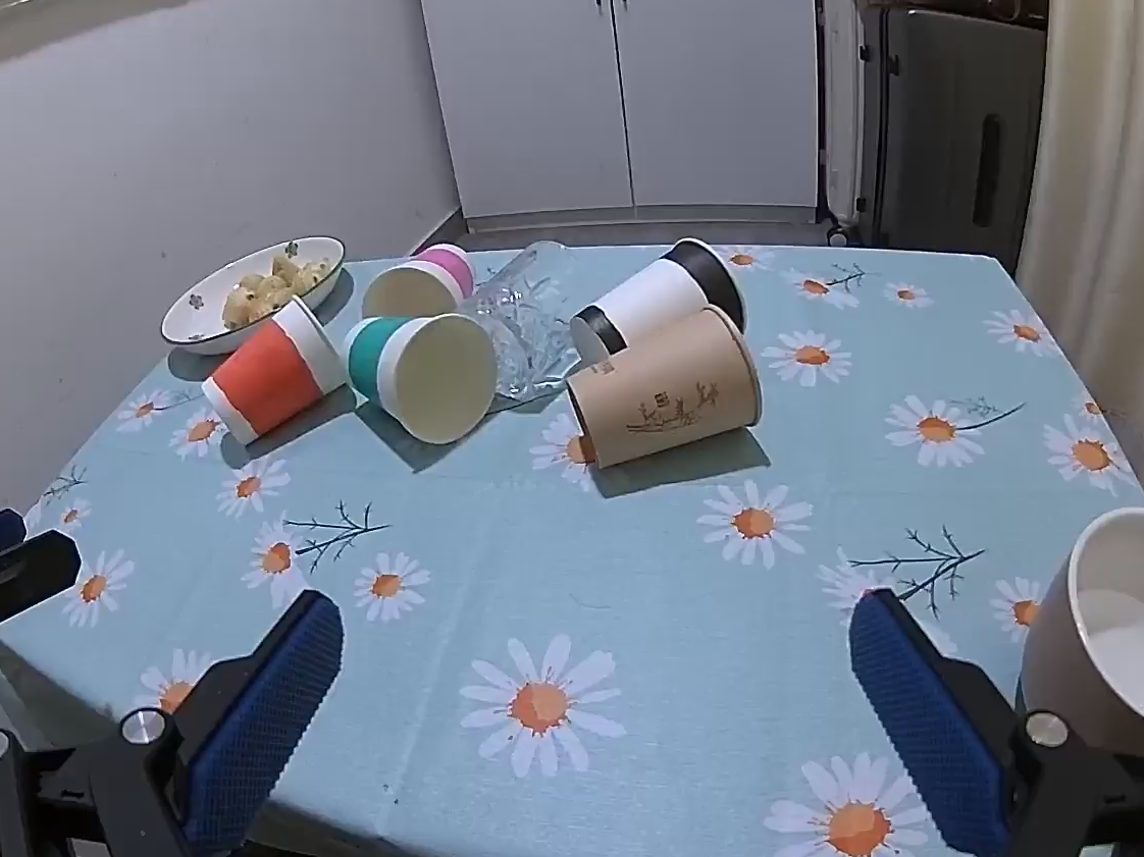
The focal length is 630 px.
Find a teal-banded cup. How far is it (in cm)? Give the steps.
Position in the image: (430, 372)
Opposite edges: (419, 318), (425, 441)
Size in the image = √((425 − 419)² + (441 − 318)²) = 123 px
Actual size ≈ 7.2 cm
Depth = focal length × actual size / size in the image = 630 × 7.2 / 123 = 36.9 cm
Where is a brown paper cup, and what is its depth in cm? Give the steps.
Position in the image: (685, 381)
Opposite edges: (582, 425), (750, 358)
Size in the image = √((750 − 582)² + (425 − 358)²) = 181 px
Actual size ≈ 9.1 cm
Depth = focal length × actual size / size in the image = 630 × 9.1 / 181 = 31.7 cm
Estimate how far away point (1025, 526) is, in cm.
26.2
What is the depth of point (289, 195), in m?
1.045
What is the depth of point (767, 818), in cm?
18.6
